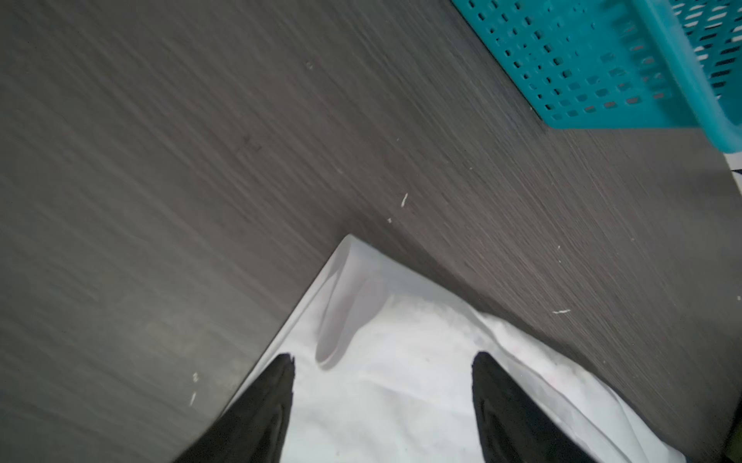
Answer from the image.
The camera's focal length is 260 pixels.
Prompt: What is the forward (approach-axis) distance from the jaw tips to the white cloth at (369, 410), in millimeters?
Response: 43 mm.

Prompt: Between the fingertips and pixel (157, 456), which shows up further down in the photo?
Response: Pixel (157, 456).

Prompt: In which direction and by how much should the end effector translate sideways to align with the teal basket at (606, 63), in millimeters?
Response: 140 mm to the right.

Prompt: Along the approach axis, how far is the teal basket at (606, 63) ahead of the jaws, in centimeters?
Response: 11.6 cm.

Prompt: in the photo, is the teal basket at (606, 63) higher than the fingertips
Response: Yep.

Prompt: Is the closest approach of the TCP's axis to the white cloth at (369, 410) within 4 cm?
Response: Nope.

